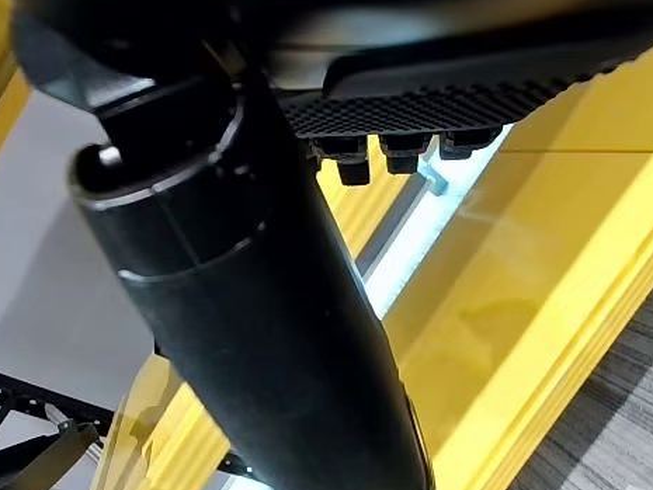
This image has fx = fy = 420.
Report the depth value at the spot at pixel (395,405).
Answer: Its depth is about 8.5 centimeters.
Give me the direct distance from the spot at pixel (433,96) to the spot at pixel (186,229).
Answer: Around 4.2 centimeters.
How far off is the spot at pixel (186,229) from whoever took this picture?
Answer: Estimated at 6.0 centimeters.
The spot at pixel (243,423) vs the spot at pixel (221,454): is the first one farther from the camera?
Answer: nope
Estimate how far from the lens the spot at pixel (330,412) is.
Answer: Close to 7.6 centimeters.
Estimate, in the real 3D scene, the distance from the spot at pixel (330,412) to the spot at pixel (395,405).
Answer: It comes to 1.7 centimeters.
So how far away from us is the spot at pixel (433,96) in this picture?
Answer: Its depth is about 6.7 centimeters.
what depth is the spot at pixel (221,325) at
Answer: Roughly 6.7 centimeters.
